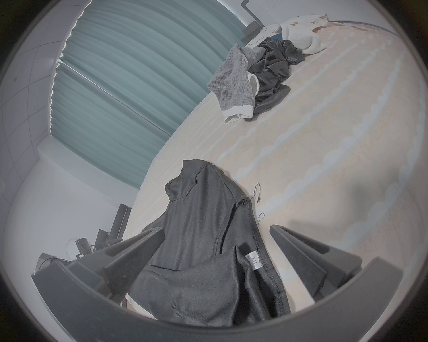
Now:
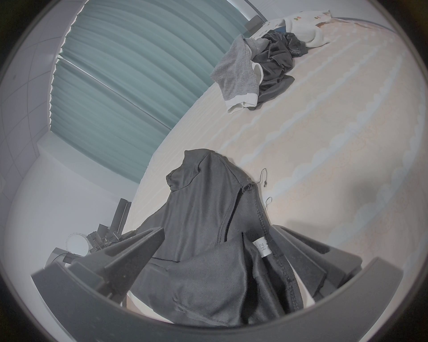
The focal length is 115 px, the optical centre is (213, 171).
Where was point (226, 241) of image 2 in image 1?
[221, 253]
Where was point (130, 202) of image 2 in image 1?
[129, 208]
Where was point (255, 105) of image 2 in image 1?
[250, 116]
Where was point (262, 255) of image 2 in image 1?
[254, 268]
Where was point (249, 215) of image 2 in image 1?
[242, 230]
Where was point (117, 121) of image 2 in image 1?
[117, 127]
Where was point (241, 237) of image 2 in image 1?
[234, 251]
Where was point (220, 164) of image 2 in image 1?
[216, 177]
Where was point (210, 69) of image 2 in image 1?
[209, 76]
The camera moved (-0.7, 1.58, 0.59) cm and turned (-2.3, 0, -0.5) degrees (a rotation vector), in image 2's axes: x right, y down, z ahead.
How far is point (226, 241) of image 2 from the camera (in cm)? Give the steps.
Same point in image 1: (221, 253)
Lens distortion: too large to triangulate
Estimated depth ≈ 14.1 cm
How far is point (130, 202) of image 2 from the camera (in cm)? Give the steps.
Same point in image 1: (129, 208)
Lens distortion: too large to triangulate
Estimated depth ≈ 197.9 cm
